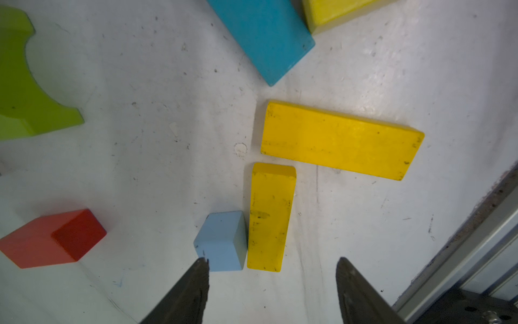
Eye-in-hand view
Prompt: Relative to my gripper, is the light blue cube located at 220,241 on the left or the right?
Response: Left

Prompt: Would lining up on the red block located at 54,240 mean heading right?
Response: No

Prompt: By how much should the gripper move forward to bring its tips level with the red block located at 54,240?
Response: 1.3 inches

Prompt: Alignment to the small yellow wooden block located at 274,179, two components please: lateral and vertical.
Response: 0.2 inches right, 1.0 inches up

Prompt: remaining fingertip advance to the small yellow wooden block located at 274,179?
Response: 1.5 inches

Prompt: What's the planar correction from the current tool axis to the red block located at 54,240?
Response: 6.2 inches left, 0.8 inches down

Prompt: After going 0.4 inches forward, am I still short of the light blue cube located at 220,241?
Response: Yes

